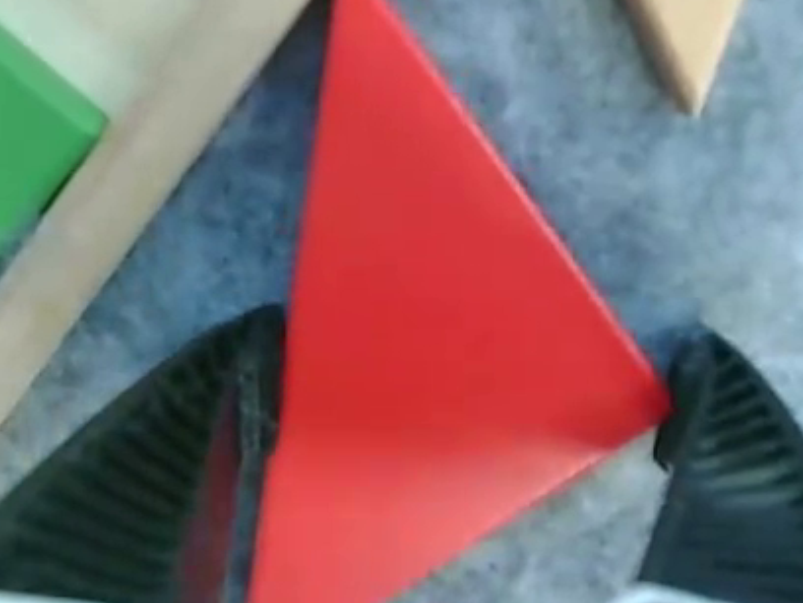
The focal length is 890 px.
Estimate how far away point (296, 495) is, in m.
0.11
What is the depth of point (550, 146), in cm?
11.2
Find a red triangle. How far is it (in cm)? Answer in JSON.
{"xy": [463, 377], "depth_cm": 10.6}
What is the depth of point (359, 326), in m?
0.11
